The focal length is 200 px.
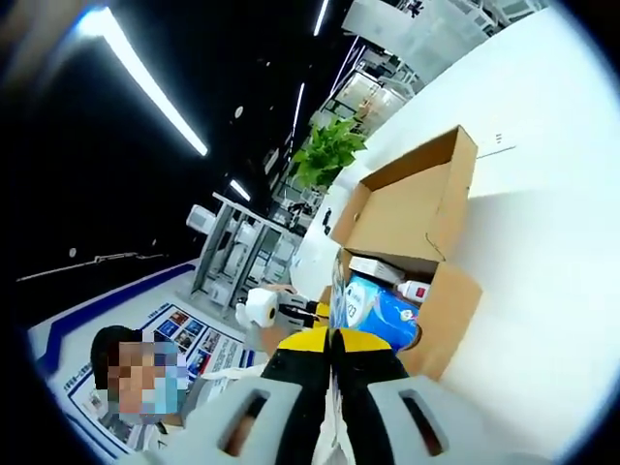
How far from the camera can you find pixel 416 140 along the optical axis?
55.6 cm

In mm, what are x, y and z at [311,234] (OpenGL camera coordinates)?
(-118, 11, -1614)

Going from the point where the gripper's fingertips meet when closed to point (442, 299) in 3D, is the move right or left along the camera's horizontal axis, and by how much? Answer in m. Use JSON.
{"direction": "right", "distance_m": 0.094}

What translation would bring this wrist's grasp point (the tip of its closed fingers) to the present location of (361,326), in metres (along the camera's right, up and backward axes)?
(0.041, -0.078, -0.150)

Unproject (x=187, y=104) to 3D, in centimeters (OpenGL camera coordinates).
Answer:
(-163.4, 155.4, -159.3)

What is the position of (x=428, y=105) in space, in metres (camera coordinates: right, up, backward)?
(0.376, 0.484, -0.568)

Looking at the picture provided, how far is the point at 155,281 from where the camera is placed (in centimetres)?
188.2

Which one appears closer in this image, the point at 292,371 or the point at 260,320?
the point at 292,371

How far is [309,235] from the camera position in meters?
1.684

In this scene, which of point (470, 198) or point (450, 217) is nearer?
point (450, 217)

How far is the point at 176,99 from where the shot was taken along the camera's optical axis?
4.530 feet

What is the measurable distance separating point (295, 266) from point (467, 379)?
58.51 inches

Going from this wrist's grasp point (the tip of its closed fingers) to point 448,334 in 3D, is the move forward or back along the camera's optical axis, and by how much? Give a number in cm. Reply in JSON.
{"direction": "forward", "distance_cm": 3.4}

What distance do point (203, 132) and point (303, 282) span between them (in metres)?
2.691

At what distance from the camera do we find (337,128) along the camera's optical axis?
2.312ft

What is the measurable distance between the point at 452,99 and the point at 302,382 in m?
0.686

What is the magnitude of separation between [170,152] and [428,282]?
2.792 meters

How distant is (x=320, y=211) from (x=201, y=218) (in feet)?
5.412

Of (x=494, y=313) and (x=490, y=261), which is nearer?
(x=494, y=313)

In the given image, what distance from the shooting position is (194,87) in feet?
4.931

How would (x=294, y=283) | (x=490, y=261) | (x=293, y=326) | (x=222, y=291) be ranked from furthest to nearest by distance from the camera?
1. (x=222, y=291)
2. (x=294, y=283)
3. (x=293, y=326)
4. (x=490, y=261)

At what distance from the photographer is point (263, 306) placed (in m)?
0.330

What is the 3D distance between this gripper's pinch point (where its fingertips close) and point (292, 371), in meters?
0.066

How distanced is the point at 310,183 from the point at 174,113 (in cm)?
180.6

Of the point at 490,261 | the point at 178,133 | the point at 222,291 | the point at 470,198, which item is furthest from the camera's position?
the point at 222,291

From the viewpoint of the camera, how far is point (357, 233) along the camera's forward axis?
39.8 cm

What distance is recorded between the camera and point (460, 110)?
14.13 inches
